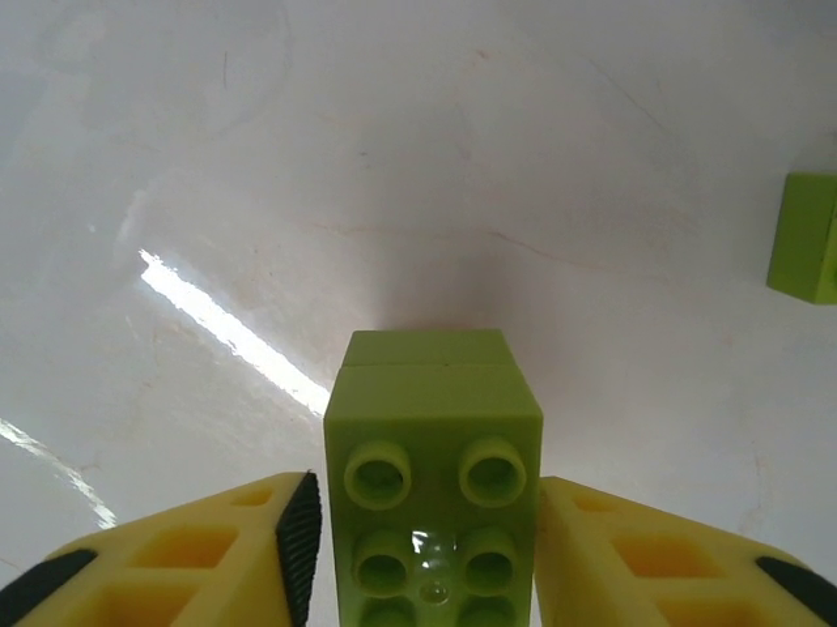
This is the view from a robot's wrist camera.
Suppose each object is pasted where the other one was. Is the separate lime-green lego brick located at (x=803, y=264) now to the right or left of the lime-green square lego brick located at (x=475, y=346)?
A: left
B: right
A: left
One person says the separate lime-green lego brick located at (x=803, y=264) is left of the lime-green square lego brick located at (x=475, y=346) in the camera view; another says right. Which word did the mistaken person use: left or right?
A: right
B: left
B: left
